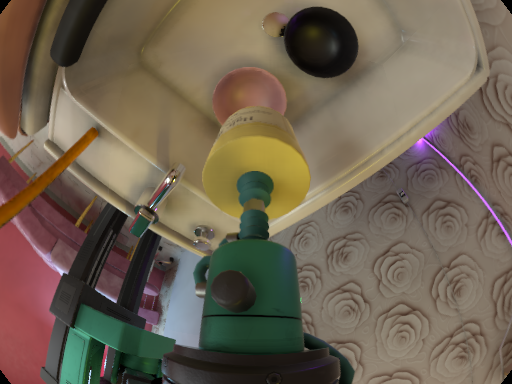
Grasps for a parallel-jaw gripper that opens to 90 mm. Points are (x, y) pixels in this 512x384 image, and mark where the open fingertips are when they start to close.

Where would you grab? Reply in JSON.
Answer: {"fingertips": [[321, 56], [343, 82]]}

